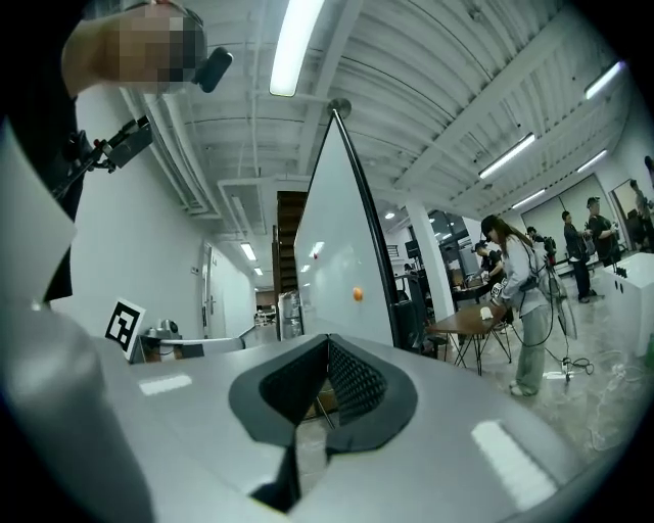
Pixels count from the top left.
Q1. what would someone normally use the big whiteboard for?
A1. It's for writing or drawing with dry-erase markers and wiping it clean.

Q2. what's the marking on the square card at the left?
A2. black and white fiducial-style pattern

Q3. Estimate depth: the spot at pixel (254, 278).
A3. Around 3.68 m

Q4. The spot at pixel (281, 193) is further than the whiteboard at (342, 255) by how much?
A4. Around 1.73 m

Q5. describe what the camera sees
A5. A wide fisheye view of a bright white workshop-like room, with a dark-jawed gripper in front, a whiteboard in the middle and several people standing on the right.

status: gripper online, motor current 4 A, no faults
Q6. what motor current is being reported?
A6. The motor current is 4 A.

